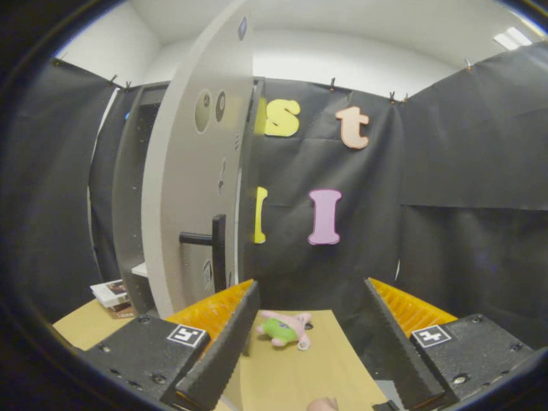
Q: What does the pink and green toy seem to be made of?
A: It seems to be made of soft plush fabric.
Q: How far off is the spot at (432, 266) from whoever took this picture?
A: about 68.9 cm
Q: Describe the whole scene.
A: A light grey door with a black handle stands open on the left, next to a wooden surface with a small pink and green toy on it. Dark sheets hang around the area, with large yellow, orange and pink letter shapes on the one at the back. Two gripper jaws with orange parts reach in from the bottom of the view.
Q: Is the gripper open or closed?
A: The gripper is open, with a wide gap between its jaws.
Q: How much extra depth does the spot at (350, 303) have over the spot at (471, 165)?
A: about 50.2 cm
